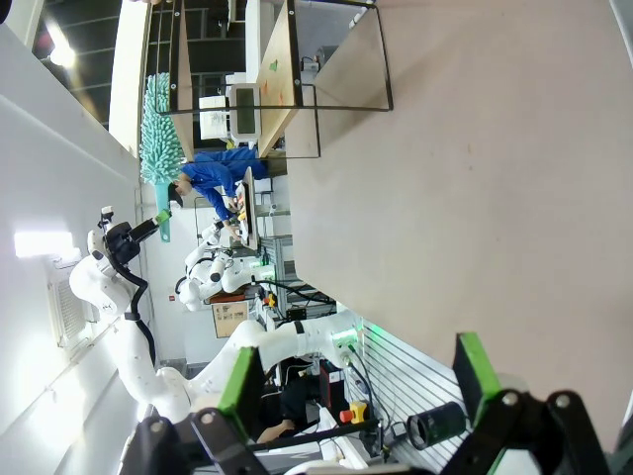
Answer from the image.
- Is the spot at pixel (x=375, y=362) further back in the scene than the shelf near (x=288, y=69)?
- yep
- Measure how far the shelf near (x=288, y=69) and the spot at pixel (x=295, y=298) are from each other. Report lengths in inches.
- Estimated: 97.3 in.
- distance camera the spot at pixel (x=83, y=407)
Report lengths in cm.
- Estimated at 269.6 cm.
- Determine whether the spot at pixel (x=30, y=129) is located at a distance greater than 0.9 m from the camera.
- yep
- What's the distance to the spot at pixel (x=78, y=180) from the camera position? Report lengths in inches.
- It's roughly 126.9 in from the lens.
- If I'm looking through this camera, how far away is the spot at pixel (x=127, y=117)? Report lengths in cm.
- Maybe 441.4 cm.
